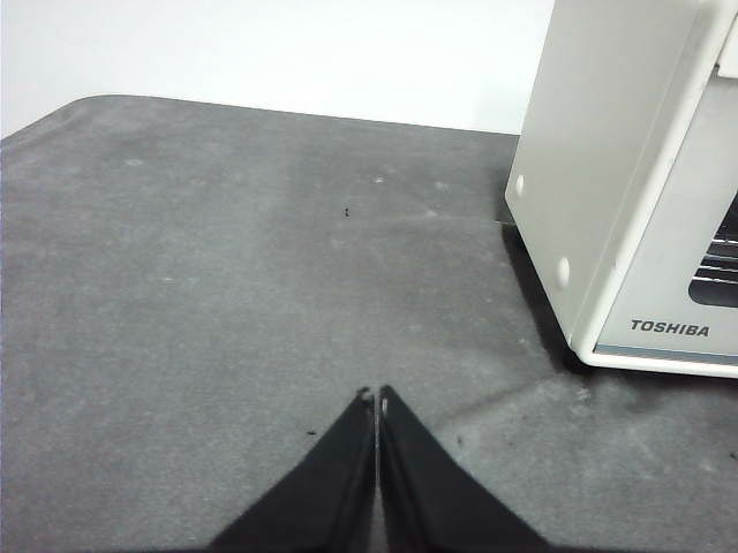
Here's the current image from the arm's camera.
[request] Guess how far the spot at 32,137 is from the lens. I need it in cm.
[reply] 53.2
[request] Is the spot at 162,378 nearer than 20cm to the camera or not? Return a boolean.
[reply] False
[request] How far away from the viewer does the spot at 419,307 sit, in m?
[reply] 0.354
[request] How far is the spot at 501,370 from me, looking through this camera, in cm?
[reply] 30.9
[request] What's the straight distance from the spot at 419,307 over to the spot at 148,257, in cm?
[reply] 19.4
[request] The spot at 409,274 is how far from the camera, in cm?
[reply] 38.7
